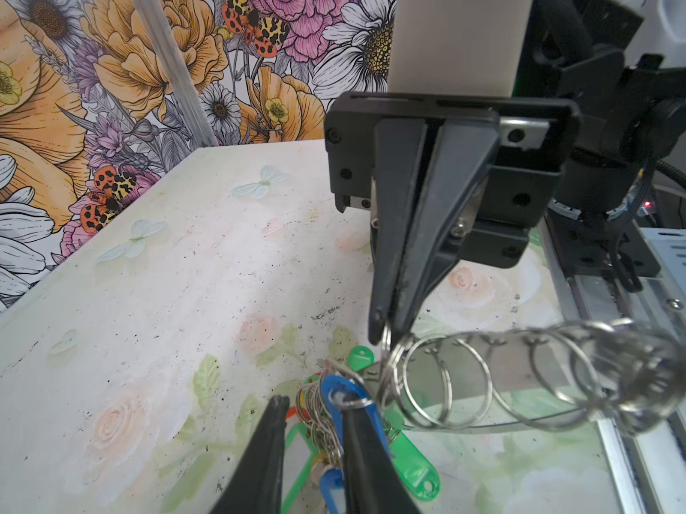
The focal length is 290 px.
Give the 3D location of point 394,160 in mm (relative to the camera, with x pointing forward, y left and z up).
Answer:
(111, -19, 34)

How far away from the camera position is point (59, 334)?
34.2cm

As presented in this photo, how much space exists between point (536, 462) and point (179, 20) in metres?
0.895

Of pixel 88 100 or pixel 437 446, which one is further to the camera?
pixel 88 100

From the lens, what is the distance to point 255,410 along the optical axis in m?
0.250

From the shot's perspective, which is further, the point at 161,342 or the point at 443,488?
the point at 161,342

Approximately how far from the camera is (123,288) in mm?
385

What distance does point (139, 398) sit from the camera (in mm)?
270

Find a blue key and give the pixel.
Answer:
[332, 384]

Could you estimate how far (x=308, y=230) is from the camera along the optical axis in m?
0.413

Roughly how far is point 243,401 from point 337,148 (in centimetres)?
22.5

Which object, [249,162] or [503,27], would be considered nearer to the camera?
[503,27]

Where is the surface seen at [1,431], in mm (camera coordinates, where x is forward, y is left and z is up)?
(264, 345, -166)

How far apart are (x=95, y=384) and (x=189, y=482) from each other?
6.42 inches

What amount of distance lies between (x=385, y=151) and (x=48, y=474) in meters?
0.368

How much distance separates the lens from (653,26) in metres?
0.238

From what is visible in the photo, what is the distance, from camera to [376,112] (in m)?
0.122

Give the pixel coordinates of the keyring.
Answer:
(537, 369)

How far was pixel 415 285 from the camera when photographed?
0.301ft
